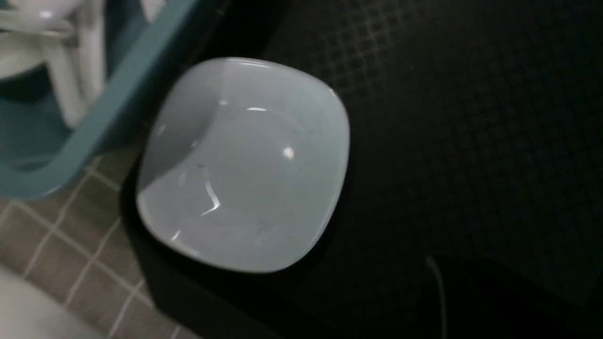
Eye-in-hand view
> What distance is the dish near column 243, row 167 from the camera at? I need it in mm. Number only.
297
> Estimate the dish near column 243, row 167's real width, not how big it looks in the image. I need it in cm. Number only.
13.4
